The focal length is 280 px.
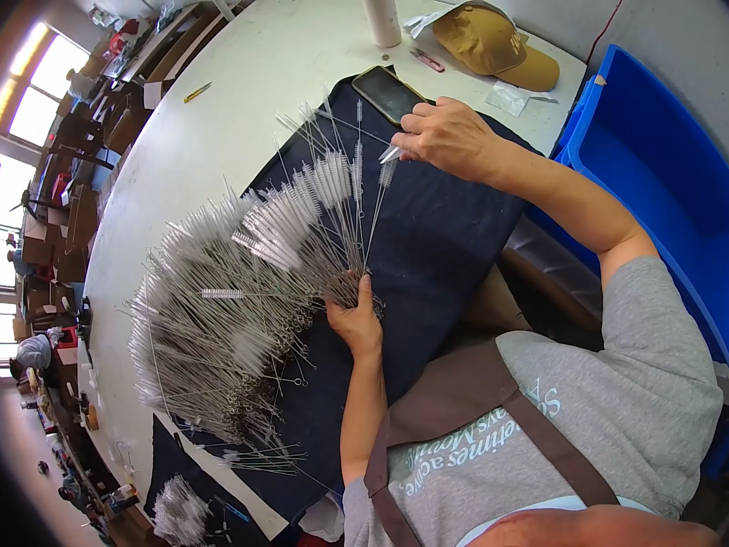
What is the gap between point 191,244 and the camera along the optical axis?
0.370 meters

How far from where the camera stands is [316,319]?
0.465 meters

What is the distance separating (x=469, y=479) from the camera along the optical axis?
0.164 meters

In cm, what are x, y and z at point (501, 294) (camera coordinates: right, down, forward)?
(26.5, 4.2, 49.8)

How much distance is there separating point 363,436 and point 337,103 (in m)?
0.585

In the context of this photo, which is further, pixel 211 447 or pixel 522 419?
pixel 211 447

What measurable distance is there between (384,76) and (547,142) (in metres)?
0.342

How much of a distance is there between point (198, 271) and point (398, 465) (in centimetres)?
37.8

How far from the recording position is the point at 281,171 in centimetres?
50.1

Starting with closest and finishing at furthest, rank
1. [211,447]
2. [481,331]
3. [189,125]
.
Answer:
[481,331]
[211,447]
[189,125]

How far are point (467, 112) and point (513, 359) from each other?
25.8cm

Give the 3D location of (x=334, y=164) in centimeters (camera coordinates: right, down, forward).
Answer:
(-5.7, -19.8, 48.0)

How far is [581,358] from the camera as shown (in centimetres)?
18.1

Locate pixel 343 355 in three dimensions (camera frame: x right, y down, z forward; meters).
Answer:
(-0.037, 0.138, 0.457)

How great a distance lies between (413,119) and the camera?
0.259 m

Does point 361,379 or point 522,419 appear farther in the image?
point 361,379

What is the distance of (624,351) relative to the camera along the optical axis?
15.1 centimetres

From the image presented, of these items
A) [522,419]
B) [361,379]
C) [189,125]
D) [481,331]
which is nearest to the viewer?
[522,419]

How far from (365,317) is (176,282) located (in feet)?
1.012

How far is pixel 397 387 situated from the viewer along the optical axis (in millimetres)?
446

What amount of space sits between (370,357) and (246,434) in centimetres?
36.4

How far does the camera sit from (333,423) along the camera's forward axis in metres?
0.445

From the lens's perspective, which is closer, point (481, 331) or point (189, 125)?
point (481, 331)
